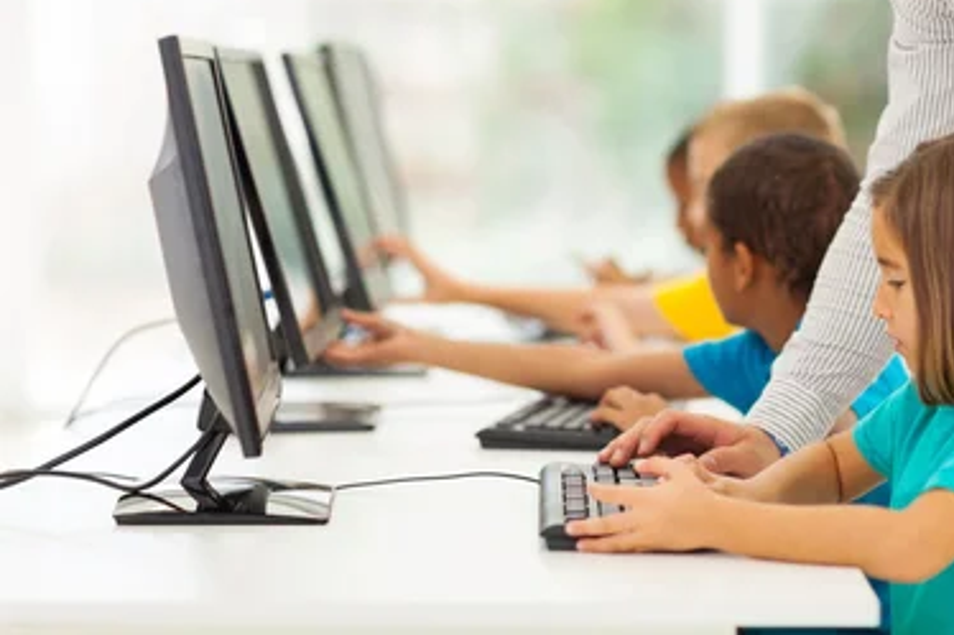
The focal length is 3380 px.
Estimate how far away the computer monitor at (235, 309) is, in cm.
264.8
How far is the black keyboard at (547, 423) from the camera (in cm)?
315.6
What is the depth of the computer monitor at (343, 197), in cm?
377.7
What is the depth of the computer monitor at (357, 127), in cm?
419.5
